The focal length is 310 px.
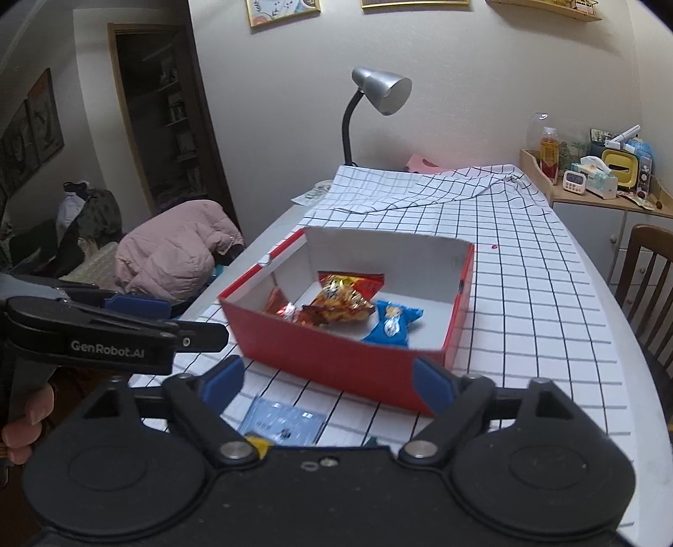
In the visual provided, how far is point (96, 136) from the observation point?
1.439 meters

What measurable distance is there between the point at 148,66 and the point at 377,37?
300.1 centimetres

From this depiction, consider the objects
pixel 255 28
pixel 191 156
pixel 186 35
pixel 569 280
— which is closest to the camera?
pixel 569 280

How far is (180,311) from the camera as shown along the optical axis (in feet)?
3.613

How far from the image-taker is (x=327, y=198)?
957 millimetres

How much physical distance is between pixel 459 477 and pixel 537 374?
0.365 metres

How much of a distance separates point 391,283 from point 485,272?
0.596ft

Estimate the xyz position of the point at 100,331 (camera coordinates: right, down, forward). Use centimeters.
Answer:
(-9.6, 1.9, 10.4)

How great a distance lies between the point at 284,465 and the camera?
0.174 feet

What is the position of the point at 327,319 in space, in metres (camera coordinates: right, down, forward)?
(-0.005, 0.047, 0.447)

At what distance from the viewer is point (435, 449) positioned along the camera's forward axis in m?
0.056

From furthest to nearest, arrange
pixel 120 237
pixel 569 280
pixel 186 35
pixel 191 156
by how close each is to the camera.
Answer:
1. pixel 191 156
2. pixel 186 35
3. pixel 120 237
4. pixel 569 280

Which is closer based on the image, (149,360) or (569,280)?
(149,360)

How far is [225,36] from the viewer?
0.952 metres

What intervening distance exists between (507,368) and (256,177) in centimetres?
126.7

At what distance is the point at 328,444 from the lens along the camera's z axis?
306 millimetres

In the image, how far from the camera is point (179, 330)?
6.30 inches

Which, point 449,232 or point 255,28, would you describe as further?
point 255,28

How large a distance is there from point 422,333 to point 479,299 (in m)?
0.122

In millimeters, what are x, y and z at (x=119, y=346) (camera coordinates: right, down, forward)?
(-91, 26, 111)

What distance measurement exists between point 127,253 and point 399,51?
49.37 inches

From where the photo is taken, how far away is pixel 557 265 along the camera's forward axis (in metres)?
0.487

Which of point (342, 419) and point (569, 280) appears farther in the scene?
point (569, 280)
